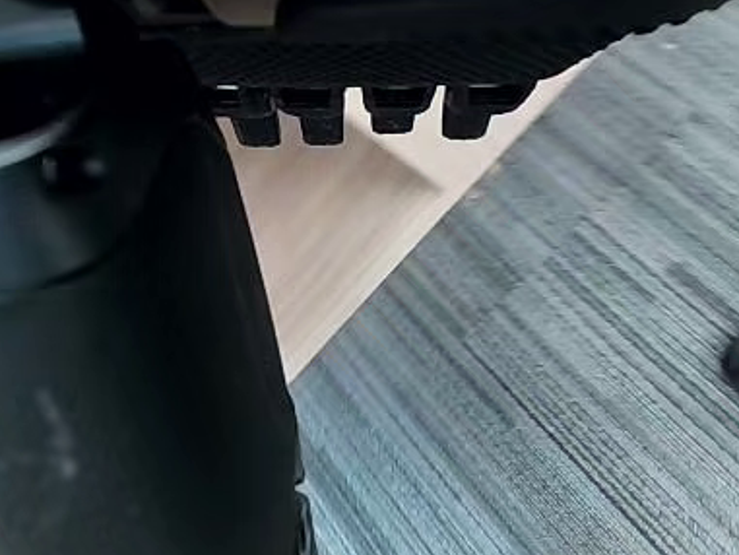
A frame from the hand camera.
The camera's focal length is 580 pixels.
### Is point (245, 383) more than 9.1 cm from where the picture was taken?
No

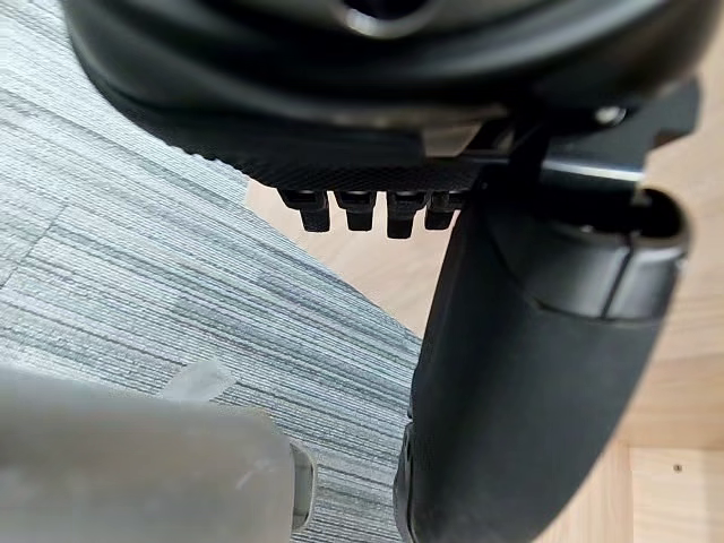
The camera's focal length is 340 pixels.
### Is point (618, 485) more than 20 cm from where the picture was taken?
Yes

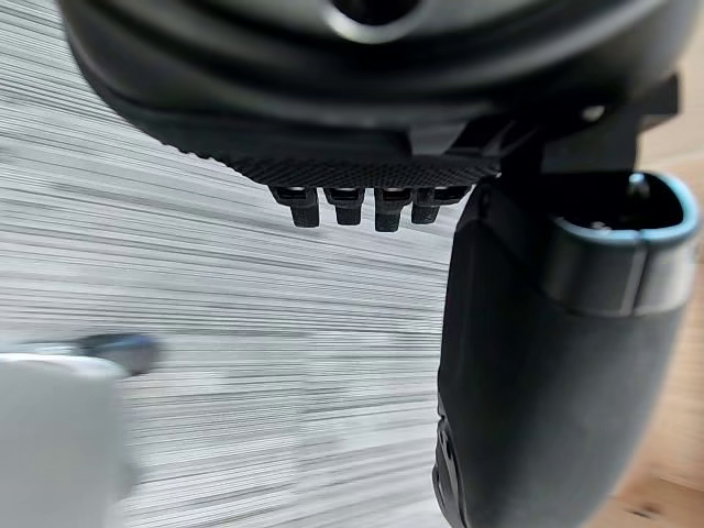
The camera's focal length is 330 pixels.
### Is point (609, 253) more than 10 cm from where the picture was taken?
No

